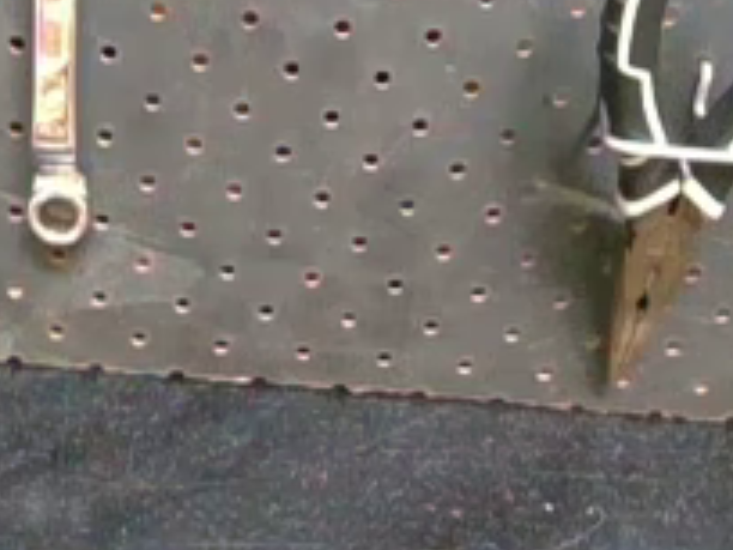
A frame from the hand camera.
[INFO] 3D dist point (77,80) to point (174,361): 97 millimetres
[INFO] point (537,465) to point (120,77) dist: 171 millimetres
[INFO] point (573,314) to point (630,408) dist: 41 millimetres
[INFO] point (630,408) depth estimate: 391 millimetres
[INFO] depth at point (77,80): 330 millimetres
[INFO] point (537,465) depth value: 363 millimetres
[INFO] point (120,77) camera range: 330 millimetres
